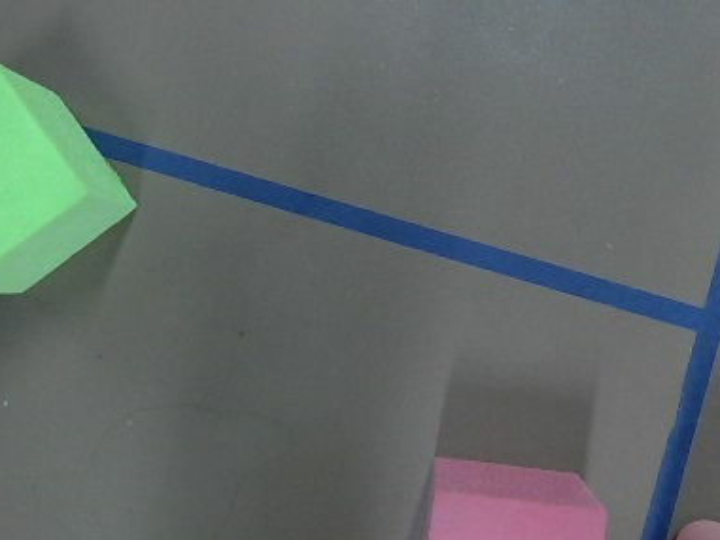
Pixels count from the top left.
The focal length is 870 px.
Question: Say the depth of the surface at (422, 157). Tell me briefly.
Answer: Its depth is about 366 millimeters.

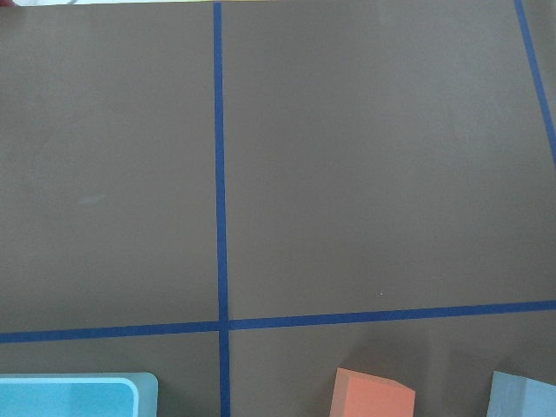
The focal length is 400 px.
Question: Say the depth of the surface at (456, 148). Tell me briefly.
Answer: Its depth is about 479 millimeters.

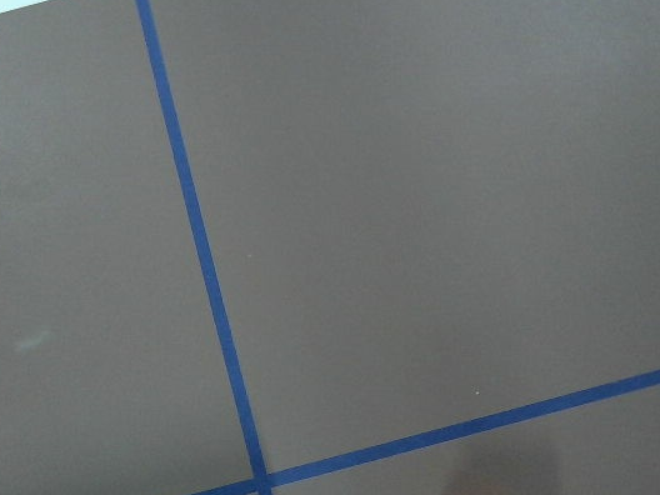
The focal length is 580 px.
Question: Say the depth of the surface at (255, 179). Tell me briefly.
Answer: Its depth is about 442 millimeters.

